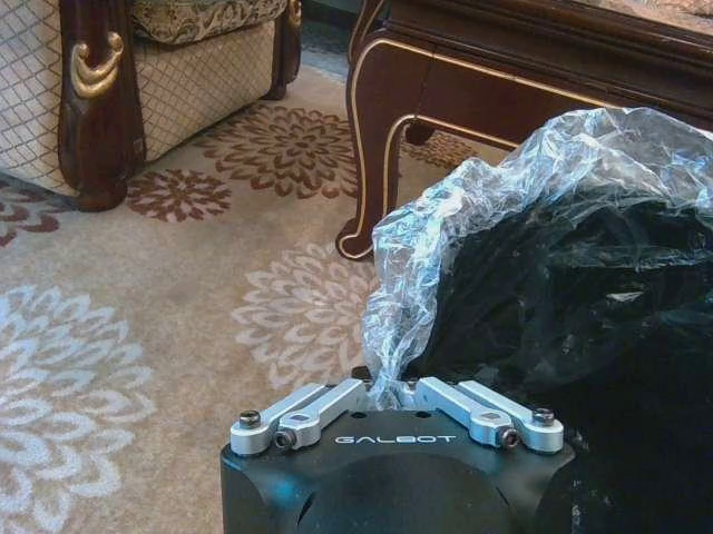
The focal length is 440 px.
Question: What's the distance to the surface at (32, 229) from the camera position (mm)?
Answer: roughly 805 mm

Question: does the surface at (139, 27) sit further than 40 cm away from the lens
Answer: yes

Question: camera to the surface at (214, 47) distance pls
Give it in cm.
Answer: roughly 103.8 cm

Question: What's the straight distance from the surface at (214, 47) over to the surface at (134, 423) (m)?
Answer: roughly 0.872 m

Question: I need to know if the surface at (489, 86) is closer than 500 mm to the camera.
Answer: no

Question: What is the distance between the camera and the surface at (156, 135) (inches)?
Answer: roughly 37.7 in

